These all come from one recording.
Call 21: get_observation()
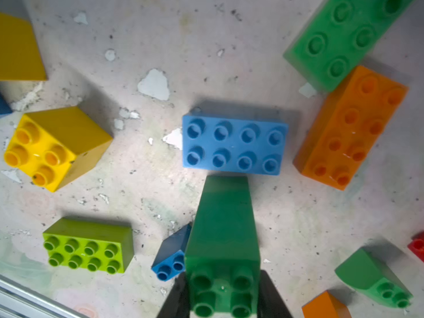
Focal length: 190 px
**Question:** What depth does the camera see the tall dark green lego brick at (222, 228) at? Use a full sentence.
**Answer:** In camera coordinates, the tall dark green lego brick at (222, 228) has a depth of 9.3 centimetres.

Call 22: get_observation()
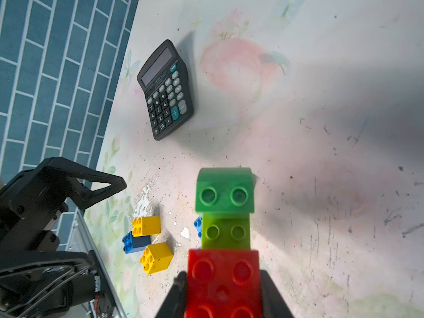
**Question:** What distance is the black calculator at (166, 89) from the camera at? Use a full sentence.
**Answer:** Seen from the camera, the black calculator at (166, 89) lies at a depth of 40.0 centimetres.

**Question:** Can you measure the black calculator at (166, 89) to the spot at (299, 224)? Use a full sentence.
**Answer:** Measured in 3D, the distance from the black calculator at (166, 89) to the spot at (299, 224) is 33.0 centimetres.

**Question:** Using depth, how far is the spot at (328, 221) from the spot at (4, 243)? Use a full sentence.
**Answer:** Measured point to point, the spot at (328, 221) and the spot at (4, 243) are 29.1 centimetres apart.

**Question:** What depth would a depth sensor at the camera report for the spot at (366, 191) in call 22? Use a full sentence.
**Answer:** Relative to the camera, the spot at (366, 191) in call 22 sits at a depth of 18.1 centimetres.

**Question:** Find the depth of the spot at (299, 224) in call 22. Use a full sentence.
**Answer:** The camera's distance to the spot at (299, 224) in call 22 comes out to 21.4 centimetres.

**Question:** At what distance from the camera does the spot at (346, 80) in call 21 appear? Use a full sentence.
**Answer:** The spot at (346, 80) in call 21 lies at roughly 11.0 centimetres from the camera.

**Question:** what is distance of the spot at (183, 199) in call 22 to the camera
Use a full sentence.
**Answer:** The range from the camera to the spot at (183, 199) in call 22 is 35.0 centimetres.

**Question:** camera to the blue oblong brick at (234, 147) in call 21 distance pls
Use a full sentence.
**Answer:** The blue oblong brick at (234, 147) in call 21 is at a depth of 12.2 centimetres.

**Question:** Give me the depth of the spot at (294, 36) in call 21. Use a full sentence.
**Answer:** The distance from the camera to the spot at (294, 36) in call 21 is 11.9 centimetres.

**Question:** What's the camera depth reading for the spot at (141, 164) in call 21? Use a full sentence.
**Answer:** From where the picture was taken, the spot at (141, 164) in call 21 is about 15.3 centimetres away.

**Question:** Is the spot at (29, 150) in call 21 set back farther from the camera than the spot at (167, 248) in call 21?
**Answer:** no

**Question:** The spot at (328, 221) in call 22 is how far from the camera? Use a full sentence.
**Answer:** The camera depth at the spot at (328, 221) in call 22 is 19.6 centimetres.

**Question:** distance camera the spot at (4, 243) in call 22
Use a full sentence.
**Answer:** The spot at (4, 243) in call 22 appears at a camera distance of 16.0 centimetres.

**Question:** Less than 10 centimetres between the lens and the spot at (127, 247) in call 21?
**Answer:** no

